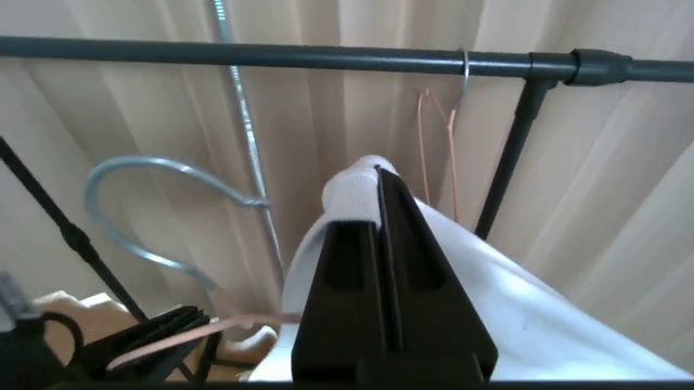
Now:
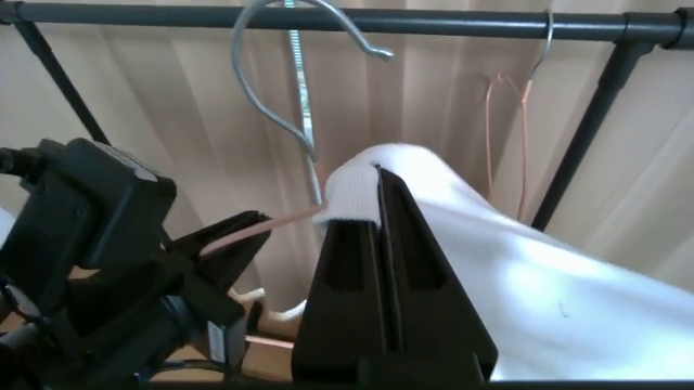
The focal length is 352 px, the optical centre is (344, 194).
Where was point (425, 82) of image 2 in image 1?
[366, 108]
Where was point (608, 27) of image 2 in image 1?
[516, 65]
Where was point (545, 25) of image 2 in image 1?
[462, 63]
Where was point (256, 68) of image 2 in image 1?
[195, 98]
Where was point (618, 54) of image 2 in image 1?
[528, 89]
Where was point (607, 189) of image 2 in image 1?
[542, 201]
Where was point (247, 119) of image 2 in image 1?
[190, 149]
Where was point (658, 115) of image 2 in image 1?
[577, 134]
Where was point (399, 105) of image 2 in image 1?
[343, 130]
